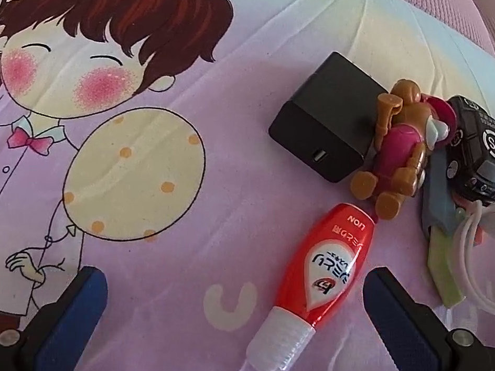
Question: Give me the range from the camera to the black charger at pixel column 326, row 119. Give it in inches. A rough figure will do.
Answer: It's about 5in away.

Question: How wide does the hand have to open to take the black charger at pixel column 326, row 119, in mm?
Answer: Something like 39mm.

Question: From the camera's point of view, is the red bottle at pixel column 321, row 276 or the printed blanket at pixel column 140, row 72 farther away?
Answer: The more distant is the printed blanket.

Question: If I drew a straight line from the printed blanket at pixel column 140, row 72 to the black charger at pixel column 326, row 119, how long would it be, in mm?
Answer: 93mm

